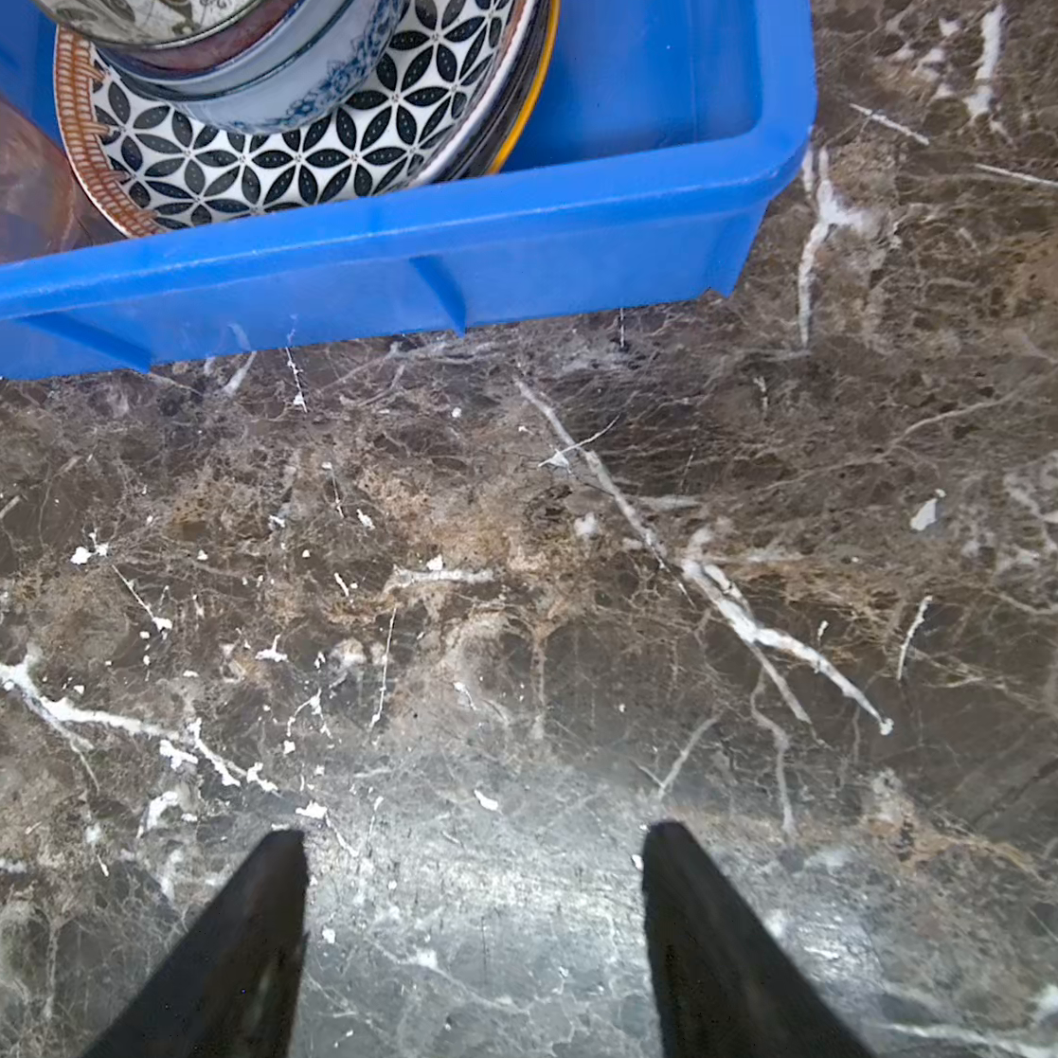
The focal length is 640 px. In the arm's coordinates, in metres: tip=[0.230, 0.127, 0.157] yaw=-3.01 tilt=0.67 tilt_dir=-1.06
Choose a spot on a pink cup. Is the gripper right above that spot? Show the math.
Pink cup: pixel (20, 202)
Spot straight below the gripper: (583, 703)
Error right in the picture: about -0.195 m
Error up in the picture: about 0.174 m
Picture right, in the arm's axes = (cos(yaw), sin(yaw)) = (cos(-3.01), sin(-3.01)) = (-0.991, -0.131)
Picture up, in the arm's axes = (-sin(yaw), cos(yaw)) = (0.131, -0.991)
Move = error right * picture right + error up * picture up = -0.195 * (-0.991, -0.131) + 0.174 * (0.131, -0.991) = (0.216, -0.147) m
Target = tip + move = (0.230, 0.127) + (0.216, -0.147) = (0.446, -0.020) m
Length of the move = sqrt(0.216^2 + (-0.147)^2) = 0.261 m
Lined up (within 0.02 m)? 0.261 >= 0.02, so no
